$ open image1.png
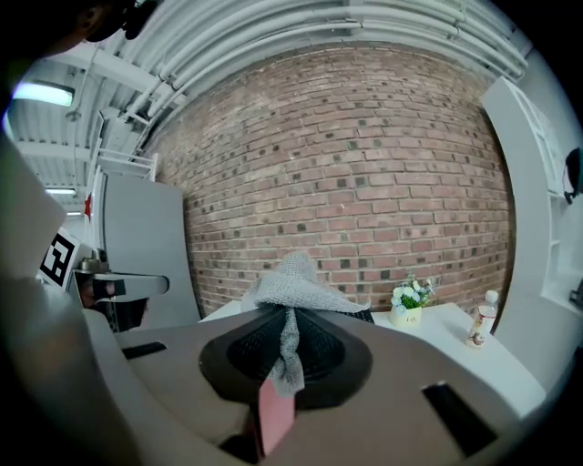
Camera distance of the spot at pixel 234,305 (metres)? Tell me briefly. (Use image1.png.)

About 0.700 meters.

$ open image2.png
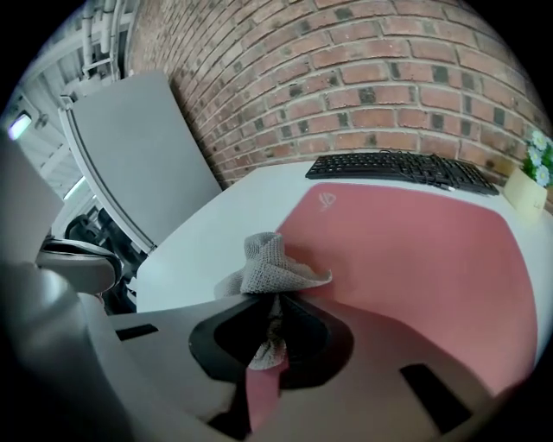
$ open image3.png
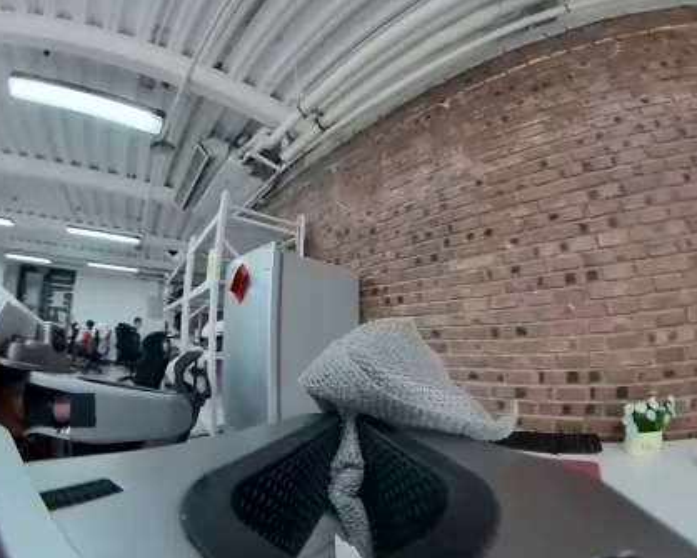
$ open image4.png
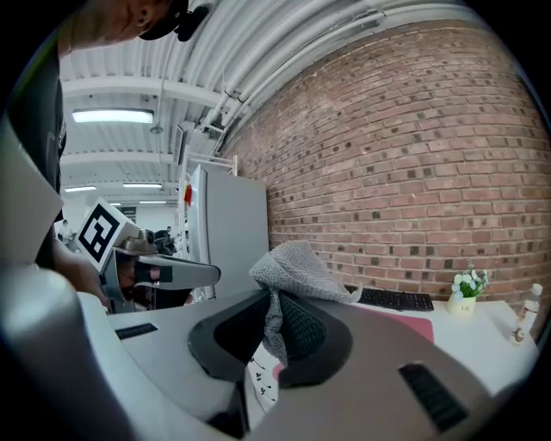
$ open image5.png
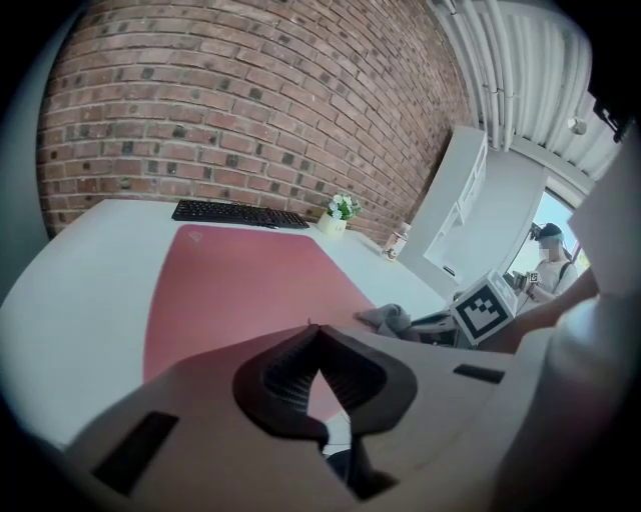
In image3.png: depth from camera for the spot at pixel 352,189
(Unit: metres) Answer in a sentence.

I'd say 1.586 meters.

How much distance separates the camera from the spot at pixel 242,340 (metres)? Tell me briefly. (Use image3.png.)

About 1.056 meters from the camera.

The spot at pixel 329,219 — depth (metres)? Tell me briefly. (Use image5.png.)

0.615 meters.

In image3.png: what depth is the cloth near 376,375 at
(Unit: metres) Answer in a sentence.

The camera is 0.100 meters from the cloth near 376,375.

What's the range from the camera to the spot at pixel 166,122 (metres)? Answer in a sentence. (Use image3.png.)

I'd say 1.374 meters.

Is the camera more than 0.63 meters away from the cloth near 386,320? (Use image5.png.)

nope

